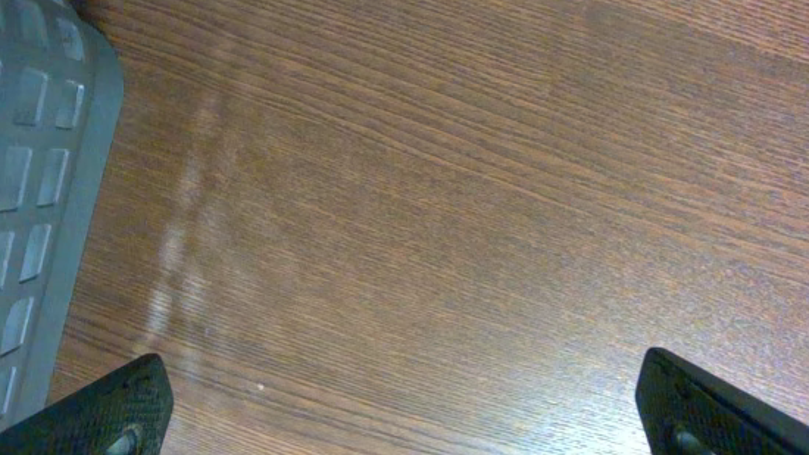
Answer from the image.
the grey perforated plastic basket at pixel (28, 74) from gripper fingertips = 191 mm
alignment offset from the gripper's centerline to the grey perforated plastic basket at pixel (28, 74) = left: 146 mm and up: 38 mm
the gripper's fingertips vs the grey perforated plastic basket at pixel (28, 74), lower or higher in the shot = lower
